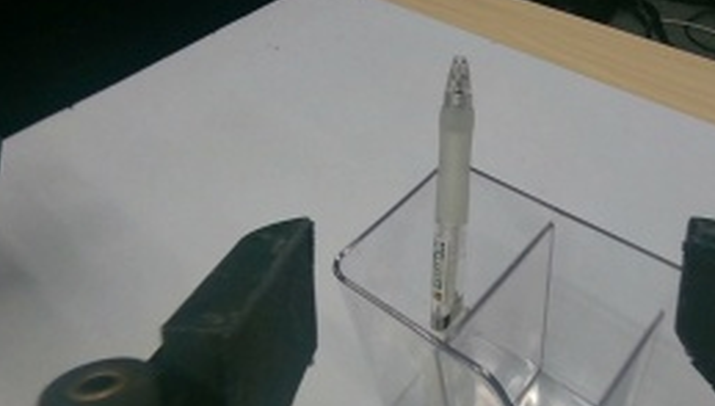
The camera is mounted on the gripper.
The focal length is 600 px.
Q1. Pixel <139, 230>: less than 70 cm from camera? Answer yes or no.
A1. yes

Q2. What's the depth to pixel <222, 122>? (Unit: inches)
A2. roughly 16.7 in

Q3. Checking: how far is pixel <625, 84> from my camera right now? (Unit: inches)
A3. roughly 16.4 in

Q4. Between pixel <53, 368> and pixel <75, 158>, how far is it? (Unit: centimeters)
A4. roughly 16.4 cm

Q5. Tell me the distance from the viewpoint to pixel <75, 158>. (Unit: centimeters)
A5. roughly 42.2 cm

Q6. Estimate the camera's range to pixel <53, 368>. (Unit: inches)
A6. roughly 12.0 in

